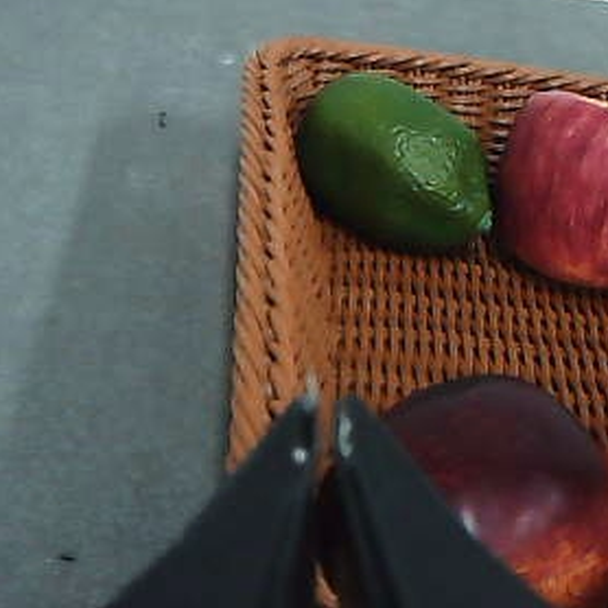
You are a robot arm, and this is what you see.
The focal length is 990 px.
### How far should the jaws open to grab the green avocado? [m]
0.058 m

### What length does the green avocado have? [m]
0.083 m

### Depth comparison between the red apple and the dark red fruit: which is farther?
the red apple

